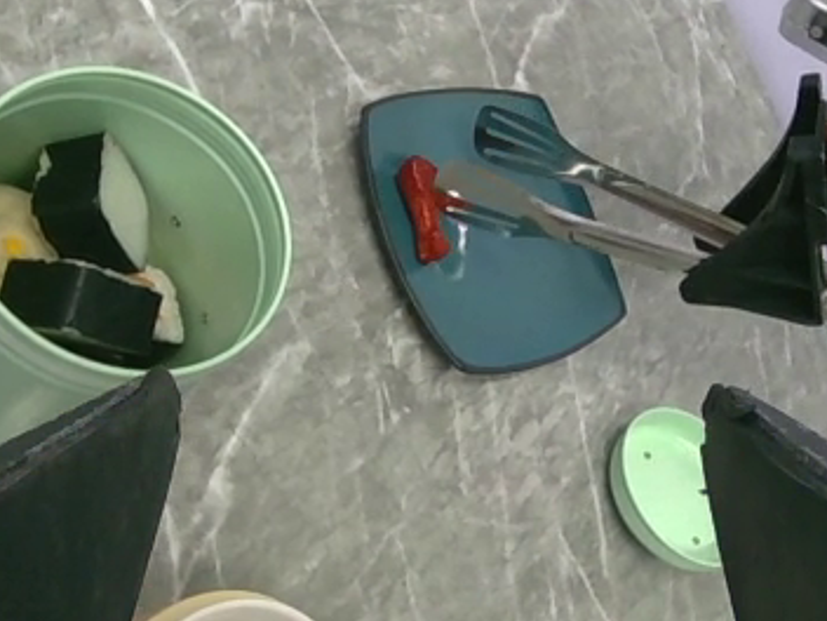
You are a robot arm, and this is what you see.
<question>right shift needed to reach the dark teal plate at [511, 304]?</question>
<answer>Yep</answer>
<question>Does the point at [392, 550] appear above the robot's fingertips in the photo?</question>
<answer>Nope</answer>
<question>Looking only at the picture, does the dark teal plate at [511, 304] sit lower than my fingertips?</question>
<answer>Nope</answer>
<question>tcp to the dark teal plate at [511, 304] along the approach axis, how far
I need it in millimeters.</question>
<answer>281 mm</answer>
